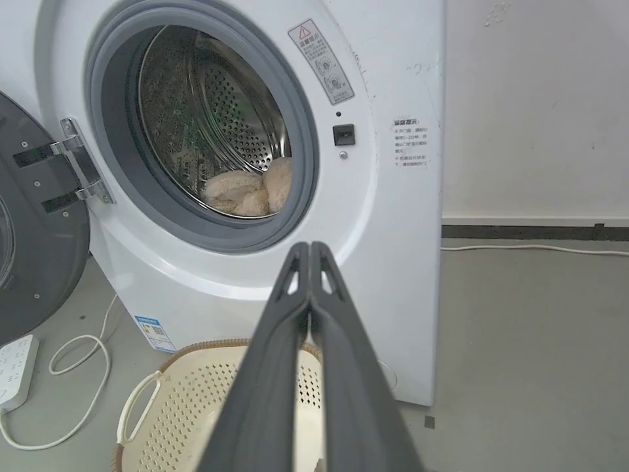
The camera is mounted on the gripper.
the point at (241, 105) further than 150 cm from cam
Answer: No
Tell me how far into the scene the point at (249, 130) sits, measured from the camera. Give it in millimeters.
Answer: It's roughly 824 mm from the lens.
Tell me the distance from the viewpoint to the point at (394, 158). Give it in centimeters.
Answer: Maybe 35.0 cm.
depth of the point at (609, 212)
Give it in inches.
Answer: 33.2 in or so.
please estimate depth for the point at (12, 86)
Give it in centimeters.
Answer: It's about 48.0 cm away.
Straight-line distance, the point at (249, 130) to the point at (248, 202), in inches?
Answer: Around 11.8 in.
